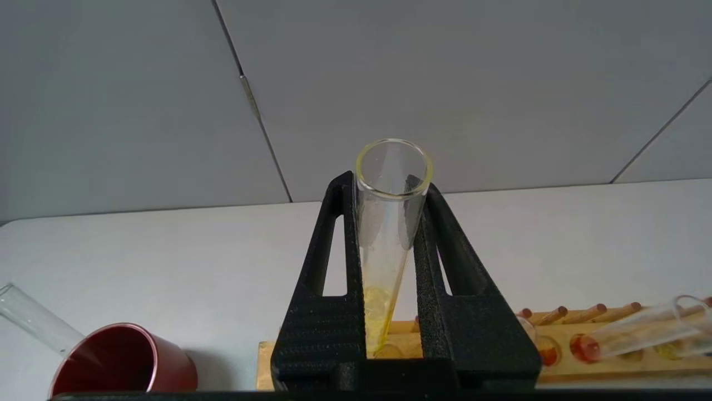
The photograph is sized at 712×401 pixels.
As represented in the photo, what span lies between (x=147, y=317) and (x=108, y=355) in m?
0.08

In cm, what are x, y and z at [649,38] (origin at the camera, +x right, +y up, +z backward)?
(23.2, 12.4, -27.8)

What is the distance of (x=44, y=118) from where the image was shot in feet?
1.08

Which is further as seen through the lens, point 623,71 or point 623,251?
point 623,251

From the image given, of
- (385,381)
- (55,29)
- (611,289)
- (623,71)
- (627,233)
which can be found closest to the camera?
(385,381)

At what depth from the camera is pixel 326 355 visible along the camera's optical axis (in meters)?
0.07

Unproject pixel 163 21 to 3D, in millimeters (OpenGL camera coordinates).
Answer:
(-135, 126, -254)

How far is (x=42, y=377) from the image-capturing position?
36.5 cm

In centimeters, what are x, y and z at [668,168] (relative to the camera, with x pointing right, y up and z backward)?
(38.3, 3.6, -43.1)

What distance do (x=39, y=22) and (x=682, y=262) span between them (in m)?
0.64

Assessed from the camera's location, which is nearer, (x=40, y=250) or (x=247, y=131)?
(x=247, y=131)

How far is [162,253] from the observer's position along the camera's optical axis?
0.44m

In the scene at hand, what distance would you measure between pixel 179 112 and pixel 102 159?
124mm

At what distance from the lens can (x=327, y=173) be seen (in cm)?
41.6

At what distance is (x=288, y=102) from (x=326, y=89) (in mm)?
38

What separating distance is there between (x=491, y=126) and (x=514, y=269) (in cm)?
16.3

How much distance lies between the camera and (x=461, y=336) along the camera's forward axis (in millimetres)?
72

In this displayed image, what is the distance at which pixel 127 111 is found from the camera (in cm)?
32.4

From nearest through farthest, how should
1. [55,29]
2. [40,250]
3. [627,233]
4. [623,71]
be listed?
[55,29] < [623,71] < [627,233] < [40,250]

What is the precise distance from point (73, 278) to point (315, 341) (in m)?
0.49

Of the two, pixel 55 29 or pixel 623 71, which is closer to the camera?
pixel 55 29

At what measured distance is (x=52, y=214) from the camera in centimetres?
47.1

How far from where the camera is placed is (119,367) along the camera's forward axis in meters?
0.33
